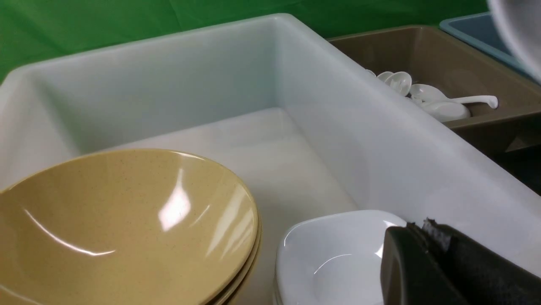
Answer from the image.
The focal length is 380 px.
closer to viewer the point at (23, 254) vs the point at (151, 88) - the point at (23, 254)
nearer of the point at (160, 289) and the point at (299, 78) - the point at (160, 289)
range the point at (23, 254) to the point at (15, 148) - 162 mm
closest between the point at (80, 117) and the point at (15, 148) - the point at (15, 148)
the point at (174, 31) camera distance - 611 mm
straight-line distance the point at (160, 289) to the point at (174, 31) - 421 mm
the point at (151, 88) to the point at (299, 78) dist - 225 mm
